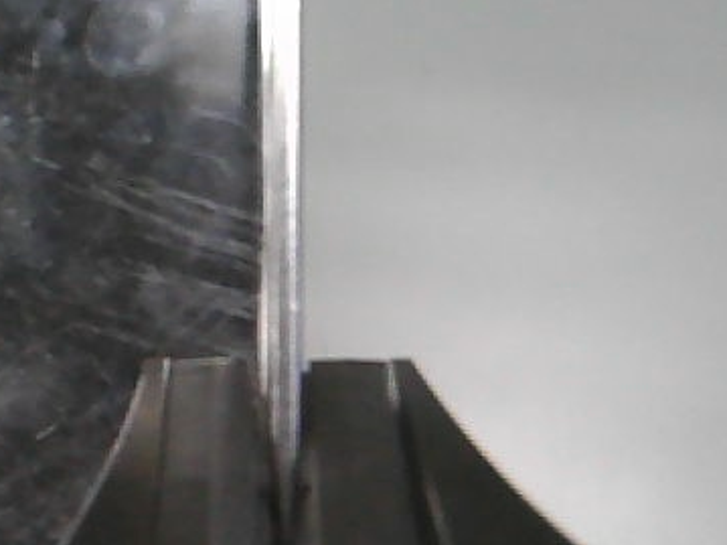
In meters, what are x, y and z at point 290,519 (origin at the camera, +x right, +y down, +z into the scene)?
(-0.007, 0.024, 0.101)

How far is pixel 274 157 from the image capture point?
0.162 meters

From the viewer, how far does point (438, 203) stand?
1223 millimetres

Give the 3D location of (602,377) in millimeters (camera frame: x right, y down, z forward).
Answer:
(290, 126, 1295)

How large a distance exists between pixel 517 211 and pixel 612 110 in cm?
17.0

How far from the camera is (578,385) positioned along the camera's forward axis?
51.55 inches

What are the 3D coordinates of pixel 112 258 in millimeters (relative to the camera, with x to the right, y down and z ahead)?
(-44, -2, 174)

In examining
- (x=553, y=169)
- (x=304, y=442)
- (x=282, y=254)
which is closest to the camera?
(x=304, y=442)

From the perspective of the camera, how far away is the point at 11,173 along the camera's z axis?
180 mm

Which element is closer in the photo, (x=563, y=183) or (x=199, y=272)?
(x=199, y=272)

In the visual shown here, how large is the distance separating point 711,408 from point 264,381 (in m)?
1.127

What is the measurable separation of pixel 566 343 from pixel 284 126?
1.192 metres

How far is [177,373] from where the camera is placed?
4.61 inches

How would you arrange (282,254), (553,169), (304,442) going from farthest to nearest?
(553,169) > (282,254) > (304,442)

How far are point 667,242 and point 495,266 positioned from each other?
233mm

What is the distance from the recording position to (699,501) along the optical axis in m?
1.112

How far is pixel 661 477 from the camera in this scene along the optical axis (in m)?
1.230

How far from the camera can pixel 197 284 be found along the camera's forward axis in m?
0.168

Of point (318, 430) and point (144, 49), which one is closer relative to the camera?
point (318, 430)

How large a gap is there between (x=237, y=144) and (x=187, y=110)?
0.038 ft

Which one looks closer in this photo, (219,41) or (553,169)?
(219,41)

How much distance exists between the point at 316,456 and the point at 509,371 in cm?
121.8

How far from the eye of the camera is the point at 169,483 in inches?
3.95
